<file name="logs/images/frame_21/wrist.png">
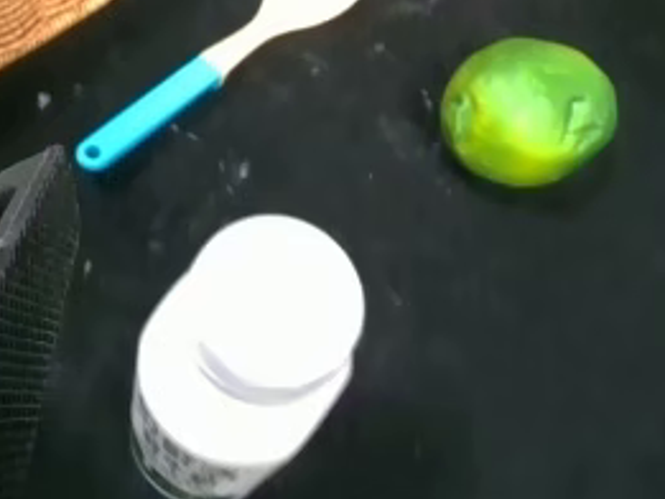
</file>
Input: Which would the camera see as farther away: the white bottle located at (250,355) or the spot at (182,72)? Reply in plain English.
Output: The spot at (182,72) is the farther one.
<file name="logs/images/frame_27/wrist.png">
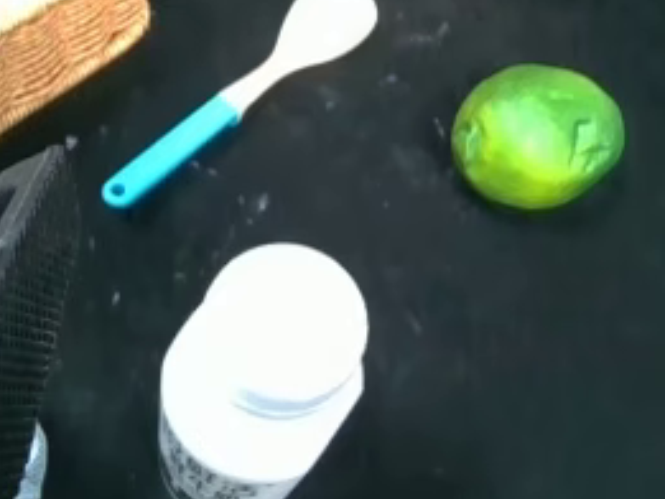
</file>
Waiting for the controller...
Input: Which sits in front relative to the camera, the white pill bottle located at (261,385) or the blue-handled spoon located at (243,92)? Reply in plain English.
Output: The closer one is the white pill bottle.
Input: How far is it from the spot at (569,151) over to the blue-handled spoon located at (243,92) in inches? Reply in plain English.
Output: That's roughly 6.0 inches.
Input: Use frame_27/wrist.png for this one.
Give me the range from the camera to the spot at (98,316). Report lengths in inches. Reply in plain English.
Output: About 13.2 inches from the camera.
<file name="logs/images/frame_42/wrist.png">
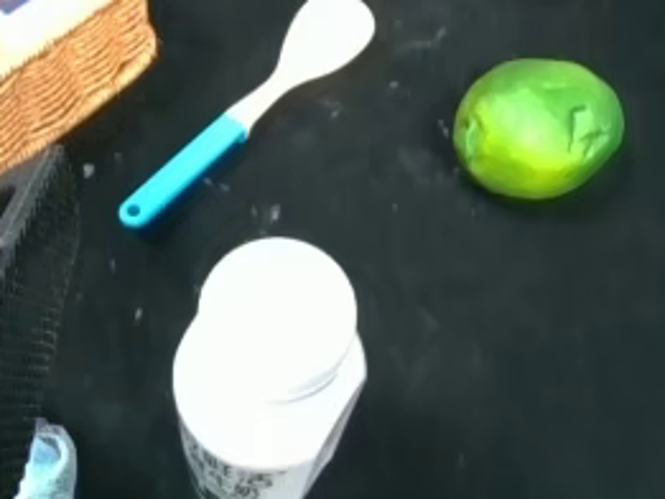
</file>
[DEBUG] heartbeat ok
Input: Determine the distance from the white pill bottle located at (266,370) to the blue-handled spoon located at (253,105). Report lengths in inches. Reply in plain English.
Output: About 9.0 inches apart.
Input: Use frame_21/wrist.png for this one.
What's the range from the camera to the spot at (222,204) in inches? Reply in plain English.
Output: The spot at (222,204) sits about 13.8 inches away.
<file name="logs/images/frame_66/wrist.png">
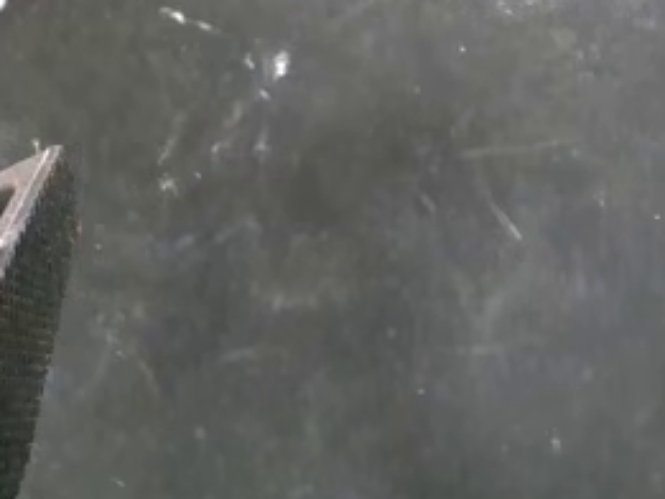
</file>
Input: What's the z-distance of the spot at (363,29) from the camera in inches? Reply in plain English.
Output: Maybe 10.2 inches.
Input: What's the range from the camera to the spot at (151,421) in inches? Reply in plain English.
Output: I'd say 9.0 inches.
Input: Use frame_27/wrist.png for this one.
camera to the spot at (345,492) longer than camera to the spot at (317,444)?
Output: yes
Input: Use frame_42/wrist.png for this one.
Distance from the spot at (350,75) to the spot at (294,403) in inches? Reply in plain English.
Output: Looks like 9.9 inches.
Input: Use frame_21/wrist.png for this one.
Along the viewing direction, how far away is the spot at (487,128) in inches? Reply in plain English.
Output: 13.7 inches or so.
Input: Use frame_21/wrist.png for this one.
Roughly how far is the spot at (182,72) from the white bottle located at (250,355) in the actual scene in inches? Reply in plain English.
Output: Estimated: 8.2 inches.
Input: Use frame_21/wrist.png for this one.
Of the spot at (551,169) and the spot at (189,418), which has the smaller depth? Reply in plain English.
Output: That's the spot at (189,418).
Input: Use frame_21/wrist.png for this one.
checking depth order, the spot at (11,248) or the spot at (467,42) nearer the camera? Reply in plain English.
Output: The spot at (11,248) sits closer.
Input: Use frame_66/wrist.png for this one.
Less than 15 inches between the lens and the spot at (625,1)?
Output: yes
